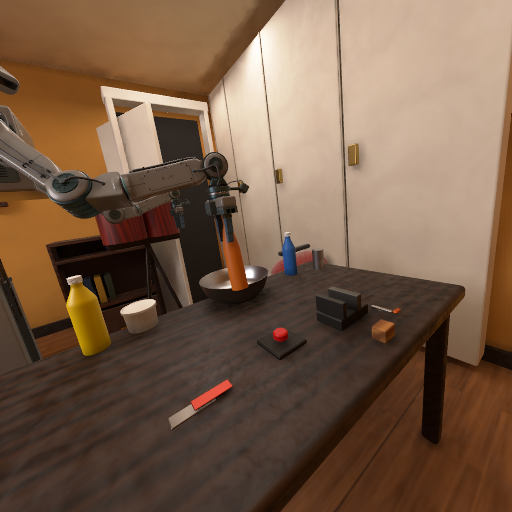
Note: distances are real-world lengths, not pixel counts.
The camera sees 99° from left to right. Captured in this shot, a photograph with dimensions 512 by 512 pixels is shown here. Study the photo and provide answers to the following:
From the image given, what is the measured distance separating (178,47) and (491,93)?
256.8 cm

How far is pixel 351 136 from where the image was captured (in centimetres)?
145.4

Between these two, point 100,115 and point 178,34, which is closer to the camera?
point 178,34

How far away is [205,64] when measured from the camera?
8.092 feet

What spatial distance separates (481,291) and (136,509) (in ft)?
5.107

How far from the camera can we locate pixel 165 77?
2.598 m

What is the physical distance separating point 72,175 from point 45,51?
8.819 feet

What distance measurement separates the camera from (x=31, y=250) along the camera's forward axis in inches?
89.31

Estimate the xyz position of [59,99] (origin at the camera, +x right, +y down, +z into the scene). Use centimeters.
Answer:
(-205.0, -163.3, 226.9)

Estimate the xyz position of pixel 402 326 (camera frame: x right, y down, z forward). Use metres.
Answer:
(0.400, 0.192, 0.593)

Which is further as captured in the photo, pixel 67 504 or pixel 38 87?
pixel 38 87

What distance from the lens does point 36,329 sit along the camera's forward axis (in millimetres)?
2333

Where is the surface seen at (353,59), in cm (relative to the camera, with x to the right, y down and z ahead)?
(59.9, -120.8, 133.7)

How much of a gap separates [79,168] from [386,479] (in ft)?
11.318

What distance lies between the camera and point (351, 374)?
1.505 feet

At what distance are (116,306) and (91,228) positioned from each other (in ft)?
3.921

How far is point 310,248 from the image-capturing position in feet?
6.499

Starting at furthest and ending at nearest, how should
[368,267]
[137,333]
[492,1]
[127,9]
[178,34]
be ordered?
[178,34] → [127,9] → [368,267] → [492,1] → [137,333]

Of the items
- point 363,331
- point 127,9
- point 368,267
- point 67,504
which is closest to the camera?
point 67,504

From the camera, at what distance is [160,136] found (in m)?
2.258

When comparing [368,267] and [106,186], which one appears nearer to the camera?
[106,186]

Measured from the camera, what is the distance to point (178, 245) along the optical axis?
2021 millimetres

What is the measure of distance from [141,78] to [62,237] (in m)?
2.047
